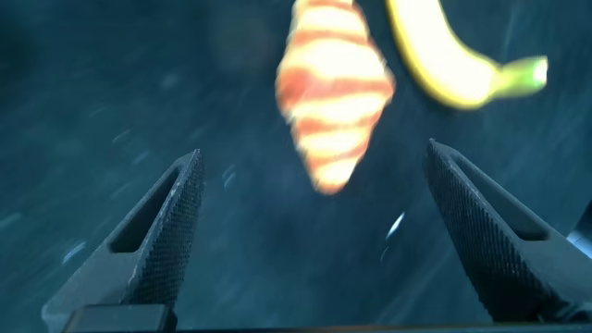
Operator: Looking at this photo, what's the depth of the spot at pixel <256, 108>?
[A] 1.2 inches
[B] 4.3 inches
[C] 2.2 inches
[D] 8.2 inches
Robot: D
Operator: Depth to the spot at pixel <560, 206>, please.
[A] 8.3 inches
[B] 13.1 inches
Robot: B
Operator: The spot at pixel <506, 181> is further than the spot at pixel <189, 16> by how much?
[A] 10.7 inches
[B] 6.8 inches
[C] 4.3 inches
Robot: C
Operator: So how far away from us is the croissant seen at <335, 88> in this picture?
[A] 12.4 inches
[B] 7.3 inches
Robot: B
